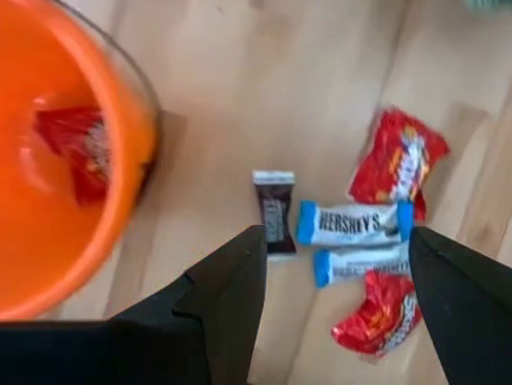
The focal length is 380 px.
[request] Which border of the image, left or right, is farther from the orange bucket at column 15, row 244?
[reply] right
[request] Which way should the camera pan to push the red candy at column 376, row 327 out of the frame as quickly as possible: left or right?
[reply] left
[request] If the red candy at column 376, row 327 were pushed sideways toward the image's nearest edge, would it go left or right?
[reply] right
